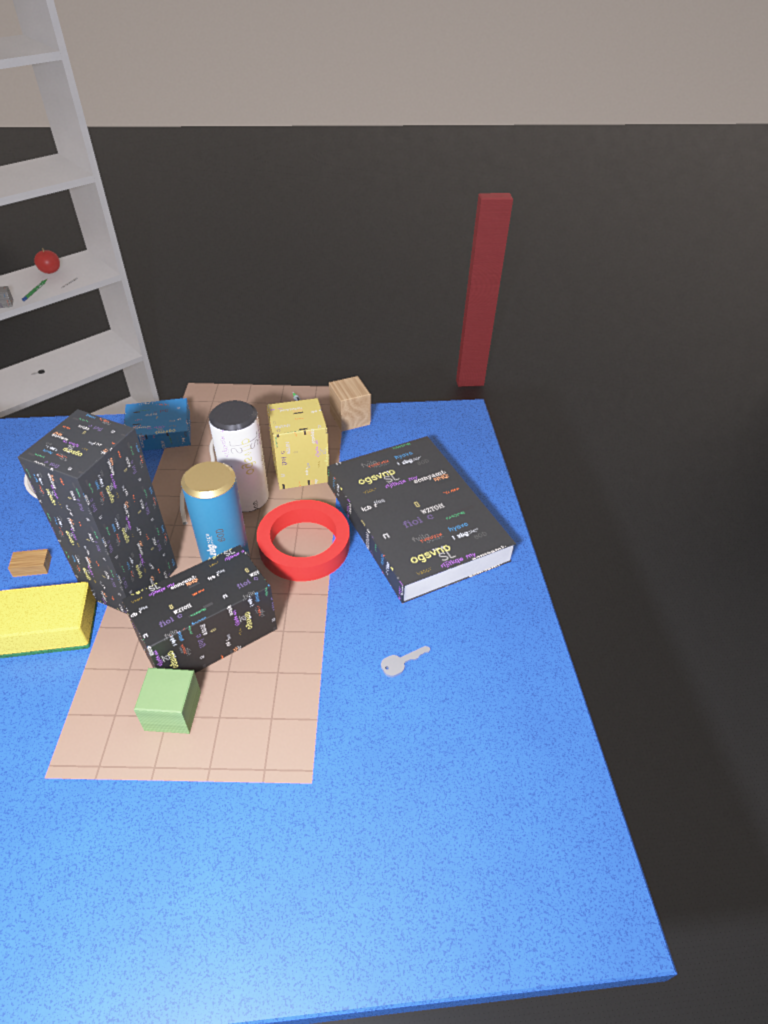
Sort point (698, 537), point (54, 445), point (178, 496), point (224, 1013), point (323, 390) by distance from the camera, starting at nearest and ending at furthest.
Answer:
point (224, 1013), point (54, 445), point (178, 496), point (323, 390), point (698, 537)

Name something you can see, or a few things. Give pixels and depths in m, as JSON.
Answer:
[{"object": "key", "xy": [399, 662], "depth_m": 0.675}]

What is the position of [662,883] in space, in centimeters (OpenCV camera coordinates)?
(55.1, 73.5, 133.0)

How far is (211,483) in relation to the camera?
0.660 m

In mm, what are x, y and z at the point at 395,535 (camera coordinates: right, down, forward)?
(13, 26, 757)

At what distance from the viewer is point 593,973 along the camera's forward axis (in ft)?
1.636

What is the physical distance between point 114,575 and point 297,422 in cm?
27.4

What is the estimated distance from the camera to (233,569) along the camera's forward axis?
2.173ft

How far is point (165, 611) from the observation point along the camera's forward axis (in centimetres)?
62.6

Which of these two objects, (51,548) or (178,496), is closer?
(51,548)

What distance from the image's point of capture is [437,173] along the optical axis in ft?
13.085

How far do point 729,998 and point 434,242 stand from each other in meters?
3.088

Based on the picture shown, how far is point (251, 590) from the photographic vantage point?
0.645 m

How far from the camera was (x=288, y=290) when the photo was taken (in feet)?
9.708

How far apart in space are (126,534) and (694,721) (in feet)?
4.668

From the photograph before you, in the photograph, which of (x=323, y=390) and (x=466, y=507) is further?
(x=323, y=390)

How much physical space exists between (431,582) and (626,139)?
4835 millimetres

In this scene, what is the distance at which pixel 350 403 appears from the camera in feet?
2.961
